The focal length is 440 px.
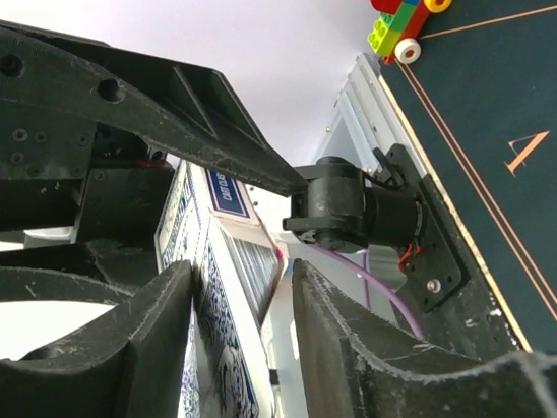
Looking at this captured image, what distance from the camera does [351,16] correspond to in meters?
0.62

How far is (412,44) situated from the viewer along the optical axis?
20.71 inches

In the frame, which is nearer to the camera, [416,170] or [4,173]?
[4,173]

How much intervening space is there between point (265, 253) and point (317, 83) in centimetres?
60.9

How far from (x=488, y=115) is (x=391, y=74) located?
19.4cm

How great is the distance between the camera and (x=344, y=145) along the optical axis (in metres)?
0.69

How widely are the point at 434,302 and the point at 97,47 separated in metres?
0.40

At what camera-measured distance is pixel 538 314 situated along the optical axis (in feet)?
1.16

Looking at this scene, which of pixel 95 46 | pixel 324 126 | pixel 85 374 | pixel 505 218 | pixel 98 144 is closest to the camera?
pixel 85 374

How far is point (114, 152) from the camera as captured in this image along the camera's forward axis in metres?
0.21

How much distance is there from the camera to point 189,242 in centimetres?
15.5

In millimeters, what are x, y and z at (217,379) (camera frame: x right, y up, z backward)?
(-16, -44, -113)

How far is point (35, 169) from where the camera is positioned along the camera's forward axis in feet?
0.57

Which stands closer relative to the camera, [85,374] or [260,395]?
[85,374]

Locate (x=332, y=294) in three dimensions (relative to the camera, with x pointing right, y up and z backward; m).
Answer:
(0.013, -0.021, -0.108)

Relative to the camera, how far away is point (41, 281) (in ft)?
0.60

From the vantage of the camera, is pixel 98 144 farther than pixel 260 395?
Yes

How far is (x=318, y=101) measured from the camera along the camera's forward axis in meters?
0.72

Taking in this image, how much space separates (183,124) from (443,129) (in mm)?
388

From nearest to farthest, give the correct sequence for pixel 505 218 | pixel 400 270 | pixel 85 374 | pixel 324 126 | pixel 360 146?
1. pixel 85 374
2. pixel 505 218
3. pixel 400 270
4. pixel 360 146
5. pixel 324 126

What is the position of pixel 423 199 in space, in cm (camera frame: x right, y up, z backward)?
(15.5, 1.0, -48.9)

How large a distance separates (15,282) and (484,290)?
37.5 centimetres

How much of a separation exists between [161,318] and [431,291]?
41.5cm
